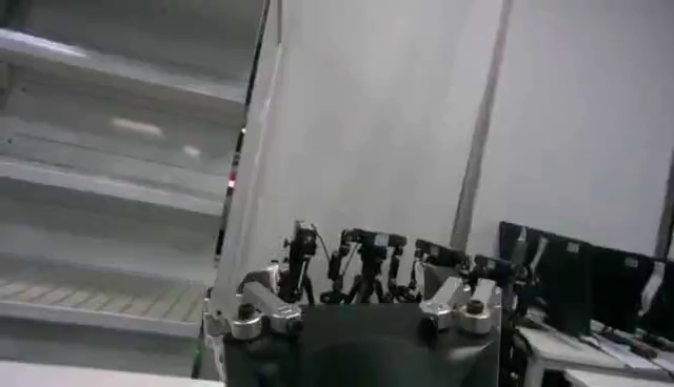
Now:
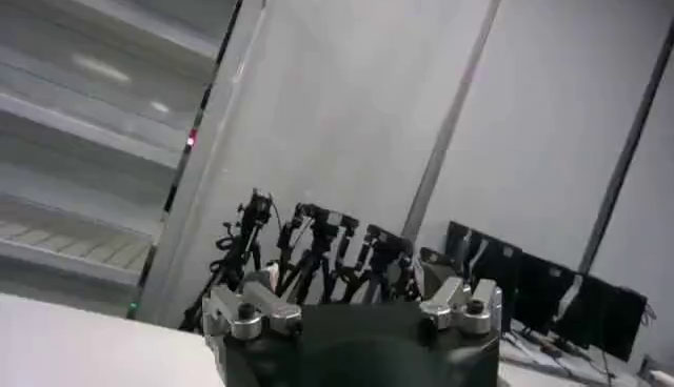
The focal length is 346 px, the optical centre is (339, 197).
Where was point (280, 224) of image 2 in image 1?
[328, 254]
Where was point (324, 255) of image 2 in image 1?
[376, 278]
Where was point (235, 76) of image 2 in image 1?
[262, 111]
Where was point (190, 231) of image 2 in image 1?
[239, 273]
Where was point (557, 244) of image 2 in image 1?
[622, 230]
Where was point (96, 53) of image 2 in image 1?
[131, 116]
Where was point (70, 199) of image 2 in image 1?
[124, 258]
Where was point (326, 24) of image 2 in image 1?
[342, 47]
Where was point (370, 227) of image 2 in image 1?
[418, 242]
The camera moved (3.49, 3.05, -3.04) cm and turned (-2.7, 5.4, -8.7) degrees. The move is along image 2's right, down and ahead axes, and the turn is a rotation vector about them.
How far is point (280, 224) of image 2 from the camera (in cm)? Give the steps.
Match in image 1: (328, 254)
Lens distortion: small
Corrected for the turn = (328, 254) rotated by (2.7, -5.4, 8.7) degrees = (288, 233)
Disparity in y = 233 - 224 = 9 px, too small to triangulate
Depth by eye ≈ 161.8 cm
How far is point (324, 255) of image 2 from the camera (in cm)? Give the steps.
Match in image 1: (376, 278)
Lens distortion: small
Corrected for the turn = (376, 278) rotated by (2.7, -5.4, 8.7) degrees = (332, 263)
Disparity in x = 332 - 324 = 8 px, too small to triangulate
Depth by eye ≈ 138.5 cm
